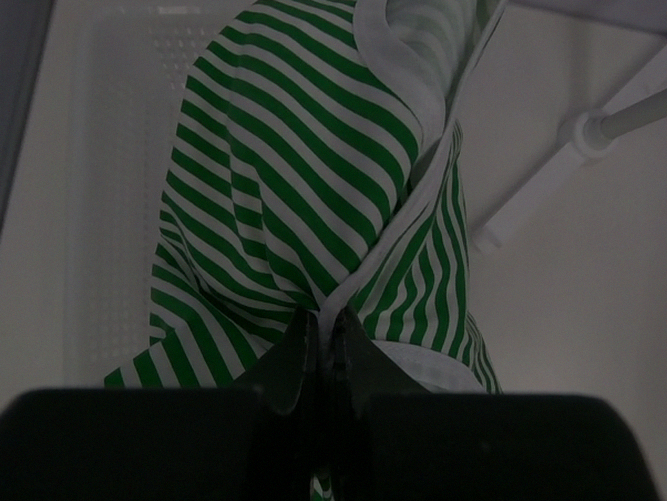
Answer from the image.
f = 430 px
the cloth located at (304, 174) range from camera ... 5.5 inches
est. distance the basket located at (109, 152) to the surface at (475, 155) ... 14.6 inches
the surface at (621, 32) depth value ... 20.1 inches
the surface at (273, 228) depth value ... 5.4 inches
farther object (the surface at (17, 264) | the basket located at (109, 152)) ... the surface at (17, 264)
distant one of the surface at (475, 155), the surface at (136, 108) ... the surface at (475, 155)
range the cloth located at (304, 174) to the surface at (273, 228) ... 0.8 inches
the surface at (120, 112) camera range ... 15.3 inches
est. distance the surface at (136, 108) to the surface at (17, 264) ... 7.8 inches
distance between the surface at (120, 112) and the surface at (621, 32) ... 22.3 inches
